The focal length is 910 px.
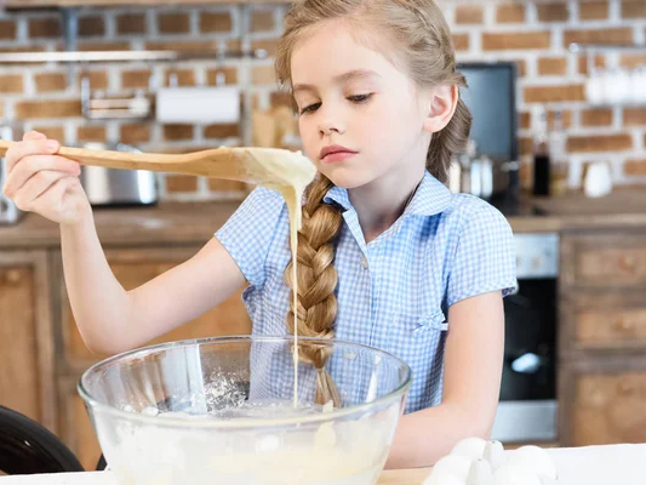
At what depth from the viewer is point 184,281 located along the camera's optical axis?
4.55ft

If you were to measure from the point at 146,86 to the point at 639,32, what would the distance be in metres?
1.67

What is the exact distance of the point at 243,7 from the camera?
297 cm

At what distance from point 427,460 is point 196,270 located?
545mm

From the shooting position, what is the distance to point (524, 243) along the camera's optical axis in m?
2.53

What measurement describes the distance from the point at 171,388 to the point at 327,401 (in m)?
0.15

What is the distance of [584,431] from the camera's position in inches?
104

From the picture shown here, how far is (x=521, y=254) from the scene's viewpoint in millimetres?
2531

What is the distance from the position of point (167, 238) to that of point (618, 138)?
162 centimetres

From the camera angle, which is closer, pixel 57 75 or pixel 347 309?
pixel 347 309

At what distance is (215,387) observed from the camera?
0.89 meters

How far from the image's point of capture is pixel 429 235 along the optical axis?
137cm

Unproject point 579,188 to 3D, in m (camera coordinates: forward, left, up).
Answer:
(3.14, -0.89, 0.19)

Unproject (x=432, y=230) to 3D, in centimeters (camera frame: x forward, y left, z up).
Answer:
(137, -16, 2)

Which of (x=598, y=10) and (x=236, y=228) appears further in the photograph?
(x=598, y=10)

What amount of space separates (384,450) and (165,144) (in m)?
2.39

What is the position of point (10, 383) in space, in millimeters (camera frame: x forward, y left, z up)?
(2548, 878, -397)

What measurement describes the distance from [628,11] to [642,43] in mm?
118

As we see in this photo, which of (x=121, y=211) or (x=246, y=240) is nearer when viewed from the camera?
(x=246, y=240)

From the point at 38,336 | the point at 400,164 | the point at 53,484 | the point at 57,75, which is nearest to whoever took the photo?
the point at 53,484

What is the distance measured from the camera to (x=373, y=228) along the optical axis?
1.40 m

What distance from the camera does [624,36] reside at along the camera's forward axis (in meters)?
3.09

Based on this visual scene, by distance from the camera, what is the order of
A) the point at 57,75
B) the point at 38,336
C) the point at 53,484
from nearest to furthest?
the point at 53,484 → the point at 38,336 → the point at 57,75
